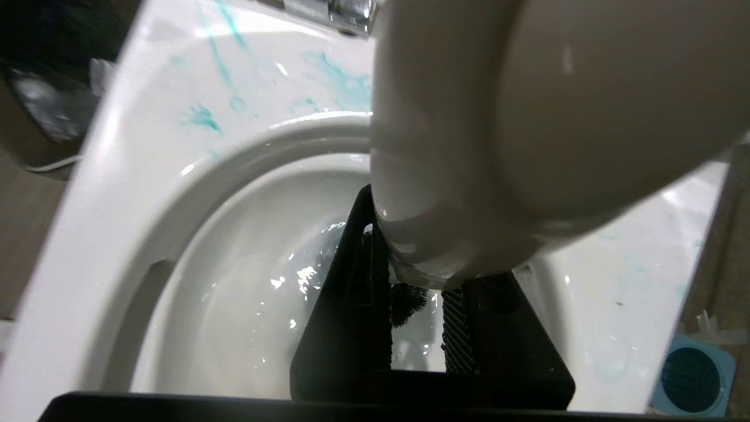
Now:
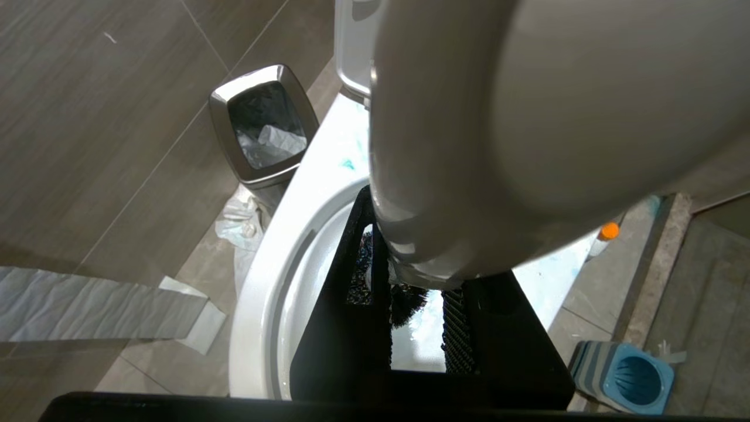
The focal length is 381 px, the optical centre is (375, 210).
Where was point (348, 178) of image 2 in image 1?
[208, 146]
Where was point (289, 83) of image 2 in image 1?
out of view
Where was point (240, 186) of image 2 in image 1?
hidden
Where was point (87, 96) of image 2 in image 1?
out of view
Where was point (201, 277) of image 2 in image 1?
hidden
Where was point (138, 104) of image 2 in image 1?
out of view
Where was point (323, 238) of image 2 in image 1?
[194, 270]
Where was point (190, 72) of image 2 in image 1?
out of view
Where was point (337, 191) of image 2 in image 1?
[190, 183]
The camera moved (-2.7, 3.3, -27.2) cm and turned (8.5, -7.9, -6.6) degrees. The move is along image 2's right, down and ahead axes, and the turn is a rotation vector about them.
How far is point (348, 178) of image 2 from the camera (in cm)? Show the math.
Match in image 1: (208, 146)
Lens distortion: small
Corrected for the turn = (208, 146) rotated by (-8.5, 7.9, 6.6) degrees = (274, 190)
Parallax in x = 274 - 348 = -74 px
Pixels from centre = 274 - 375 = -101 px
Depth = (focal length * move right - pixels from centre * move ahead) / parallax = (381 * (-2.7) - (-101) * (-27.2)) / (-74) = (-1028.7 - 2747.2) / (-74) = -3775.9 / (-74) = 51.0 cm
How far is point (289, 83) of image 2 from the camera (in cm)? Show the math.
Match in image 1: out of view, so can't triangulate
Estimated depth ≈ 71.2 cm
